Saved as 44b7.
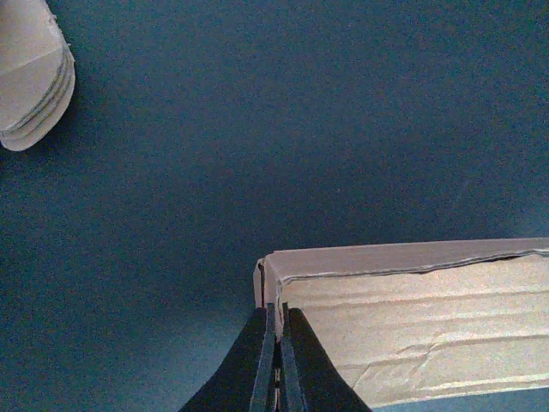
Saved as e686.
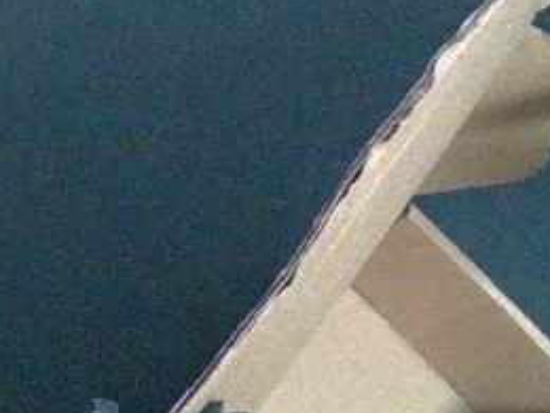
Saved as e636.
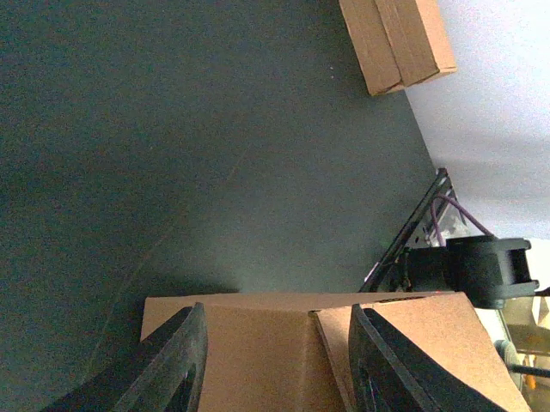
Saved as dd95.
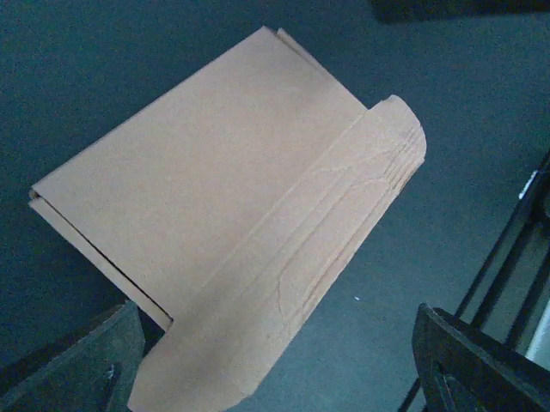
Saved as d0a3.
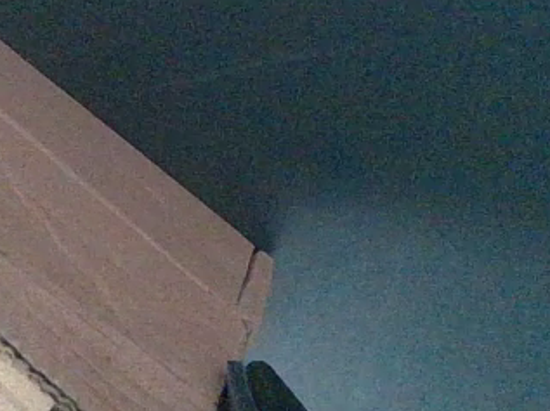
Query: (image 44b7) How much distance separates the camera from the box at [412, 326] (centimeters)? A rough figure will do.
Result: 16cm.
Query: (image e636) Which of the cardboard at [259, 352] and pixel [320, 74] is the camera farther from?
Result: Pixel [320, 74].
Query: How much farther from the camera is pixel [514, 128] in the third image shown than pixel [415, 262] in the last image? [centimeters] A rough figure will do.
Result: 39cm.
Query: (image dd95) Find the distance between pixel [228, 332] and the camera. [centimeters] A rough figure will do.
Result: 16cm.
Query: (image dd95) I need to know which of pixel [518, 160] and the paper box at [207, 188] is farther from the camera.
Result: Pixel [518, 160].
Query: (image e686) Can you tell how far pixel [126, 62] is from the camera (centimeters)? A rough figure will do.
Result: 35cm.
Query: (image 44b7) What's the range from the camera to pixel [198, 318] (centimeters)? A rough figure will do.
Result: 20cm.
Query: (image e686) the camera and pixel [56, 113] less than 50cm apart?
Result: Yes.
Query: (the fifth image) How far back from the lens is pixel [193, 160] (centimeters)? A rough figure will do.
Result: 21cm.
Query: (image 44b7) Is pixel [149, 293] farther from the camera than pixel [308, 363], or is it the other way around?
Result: Pixel [149, 293].
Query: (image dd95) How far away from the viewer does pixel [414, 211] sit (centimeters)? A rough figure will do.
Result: 27cm.
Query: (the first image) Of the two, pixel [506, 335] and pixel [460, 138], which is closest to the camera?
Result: Pixel [506, 335].
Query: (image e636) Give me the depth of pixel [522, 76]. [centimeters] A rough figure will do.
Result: 56cm.
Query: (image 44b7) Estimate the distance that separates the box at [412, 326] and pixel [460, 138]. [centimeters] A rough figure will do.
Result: 15cm.
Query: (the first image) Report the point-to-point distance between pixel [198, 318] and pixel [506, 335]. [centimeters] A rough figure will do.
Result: 16cm.
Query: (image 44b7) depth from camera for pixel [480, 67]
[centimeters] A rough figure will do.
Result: 25cm.
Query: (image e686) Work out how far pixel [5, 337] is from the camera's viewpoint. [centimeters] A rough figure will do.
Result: 27cm.
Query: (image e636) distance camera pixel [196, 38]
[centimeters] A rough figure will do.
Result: 31cm.
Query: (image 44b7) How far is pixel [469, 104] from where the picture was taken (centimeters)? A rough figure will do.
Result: 25cm.
